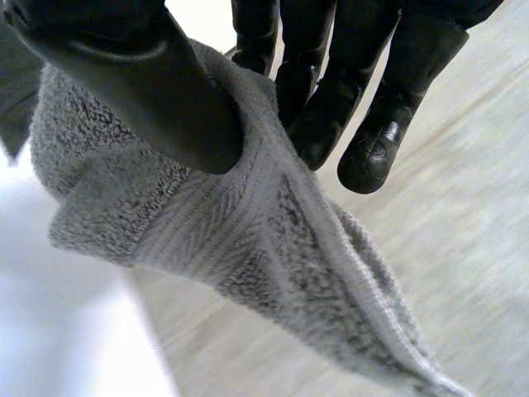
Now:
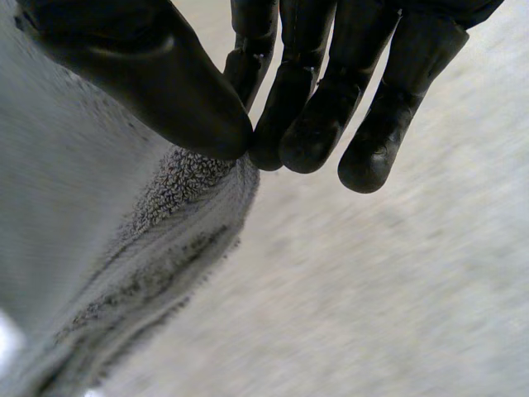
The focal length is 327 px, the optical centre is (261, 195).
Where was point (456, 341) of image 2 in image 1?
out of view
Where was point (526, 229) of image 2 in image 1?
out of view
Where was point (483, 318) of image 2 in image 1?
out of view
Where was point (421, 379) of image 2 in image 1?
out of view
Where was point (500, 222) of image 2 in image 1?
out of view
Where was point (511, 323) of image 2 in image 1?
out of view
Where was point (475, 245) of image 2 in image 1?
out of view
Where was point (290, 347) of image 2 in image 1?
out of view
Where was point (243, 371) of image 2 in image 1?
out of view
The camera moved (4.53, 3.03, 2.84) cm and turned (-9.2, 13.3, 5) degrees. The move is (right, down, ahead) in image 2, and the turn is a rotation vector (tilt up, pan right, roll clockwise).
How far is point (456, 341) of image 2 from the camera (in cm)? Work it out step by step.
In image 1: out of view, so can't triangulate
Depth by eye ≈ 49.9 cm
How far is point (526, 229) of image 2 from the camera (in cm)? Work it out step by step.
In image 1: out of view, so can't triangulate
Depth by eye ≈ 52.6 cm
